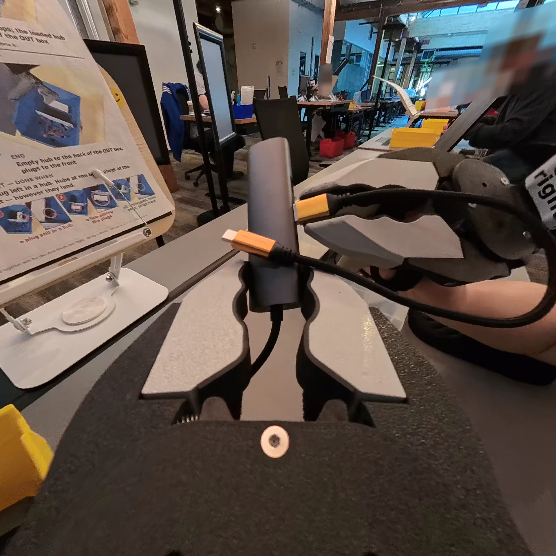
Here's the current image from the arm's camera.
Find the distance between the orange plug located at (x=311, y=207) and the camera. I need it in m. About 0.128 m.
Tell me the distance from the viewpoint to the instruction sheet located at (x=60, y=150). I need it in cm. About 27.3 cm.
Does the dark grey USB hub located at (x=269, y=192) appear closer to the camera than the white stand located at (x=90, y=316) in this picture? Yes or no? Yes.
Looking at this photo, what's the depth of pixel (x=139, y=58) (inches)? About 26.1 in.
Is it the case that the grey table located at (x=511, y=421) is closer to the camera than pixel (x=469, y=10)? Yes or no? Yes.
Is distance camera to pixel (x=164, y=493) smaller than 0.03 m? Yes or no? No.
